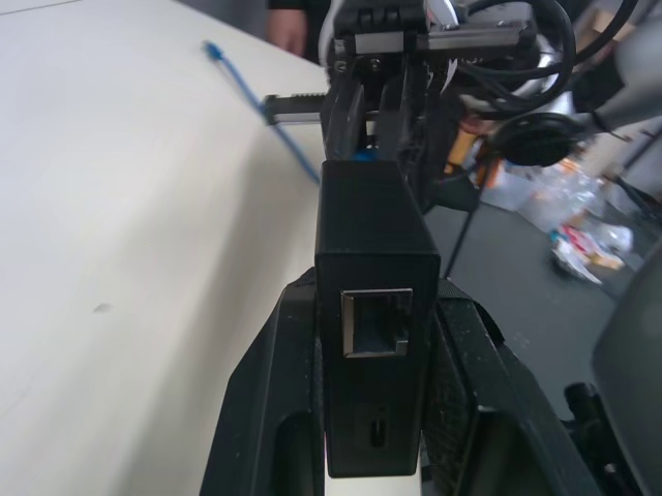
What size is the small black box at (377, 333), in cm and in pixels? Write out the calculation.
Physical size ≈ 7.3 cm
Edges: (377, 161), (377, 475)
Size in the image = 475 − 161 = 314 px
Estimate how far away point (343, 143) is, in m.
0.140
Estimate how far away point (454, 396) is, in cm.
6.3
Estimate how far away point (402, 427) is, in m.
0.080
